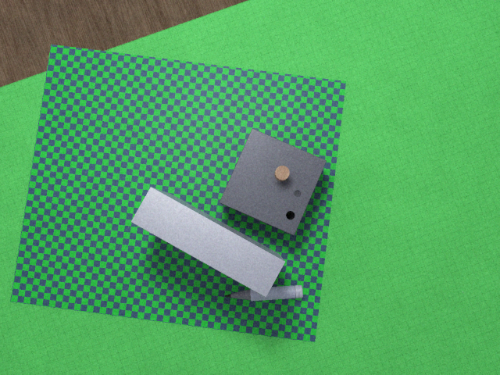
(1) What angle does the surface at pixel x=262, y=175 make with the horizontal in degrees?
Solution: 0
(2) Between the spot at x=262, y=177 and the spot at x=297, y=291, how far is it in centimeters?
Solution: 16
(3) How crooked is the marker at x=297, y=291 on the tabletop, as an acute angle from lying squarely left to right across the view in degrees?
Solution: 4
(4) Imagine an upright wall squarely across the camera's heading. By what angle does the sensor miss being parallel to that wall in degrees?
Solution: 86
